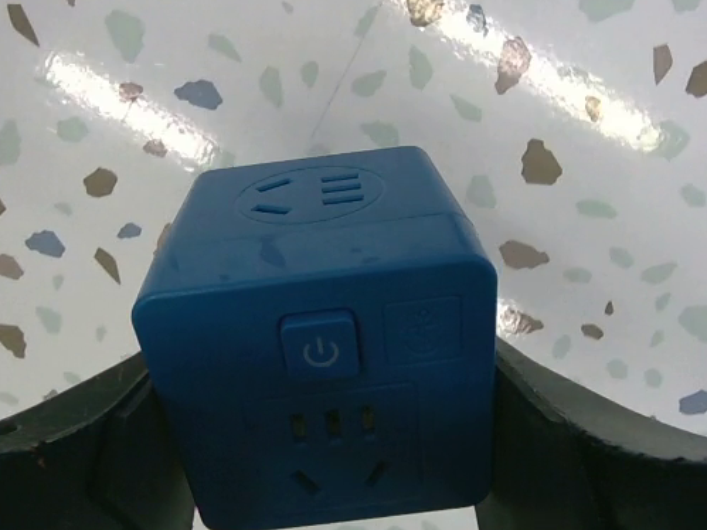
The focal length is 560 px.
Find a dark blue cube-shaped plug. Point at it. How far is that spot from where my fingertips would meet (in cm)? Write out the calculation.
Where the fingertips would meet: pixel (336, 329), depth ≈ 14.9 cm
Dark blue cube-shaped plug: pixel (323, 340), depth ≈ 8.8 cm
Ahead = object depth - fingertip depth = 8.8 - 14.9 = -6.1 cm
Right of the fingertips ≈ -0.1 cm
Down from the fingertips ≈ -0.6 cm
Straight-line distance = √(ahead² + right² + down²) = √((-6.1)² + (-0.1)² + (-0.6)²) = 6.1 cm
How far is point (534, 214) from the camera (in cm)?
23.1
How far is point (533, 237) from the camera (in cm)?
23.4
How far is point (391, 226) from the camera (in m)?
0.097
